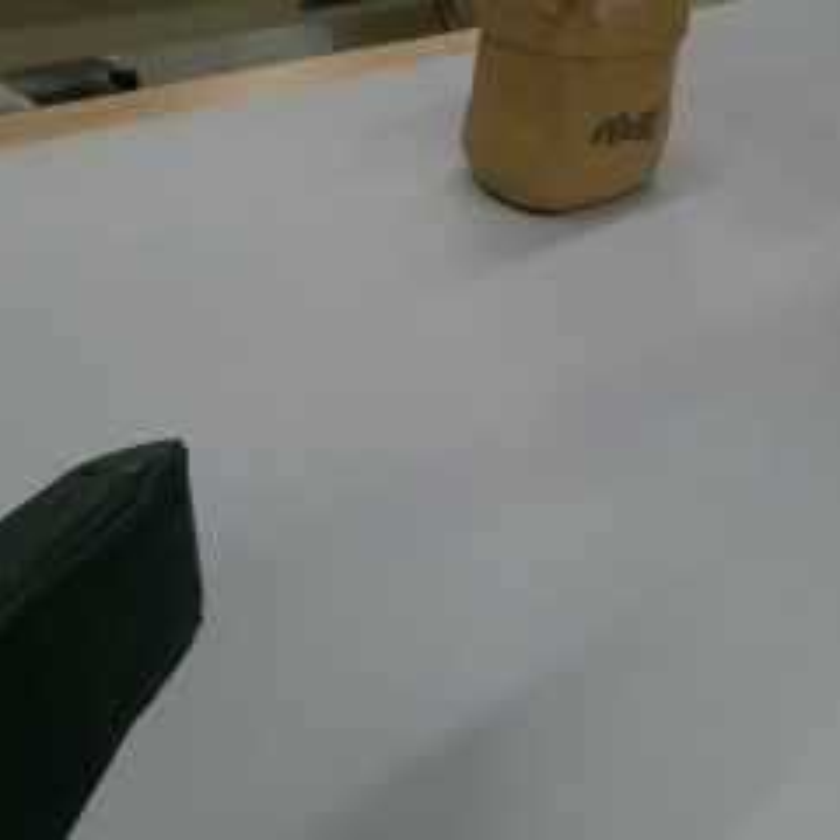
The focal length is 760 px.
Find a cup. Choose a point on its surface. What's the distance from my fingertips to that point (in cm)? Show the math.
Where the fingertips would meet: pixel (552, 470), depth: about 11.4 cm
Cup: pixel (568, 124), depth: about 27.8 cm
Forward = object depth - fingertip depth = 27.8 - 11.4 = 16.4 cm
Right of the fingertips: about 2.0 cm
Down from the fingertips: about -11.6 cm
Straight-line distance = sqrt(forward^2 + right^2 + down^2) = sqrt(16.4^2 + 2.0^2 + (-11.6)^2) = 20.2 cm
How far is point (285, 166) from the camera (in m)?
0.326
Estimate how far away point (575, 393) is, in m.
0.226
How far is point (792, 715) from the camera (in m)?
0.154
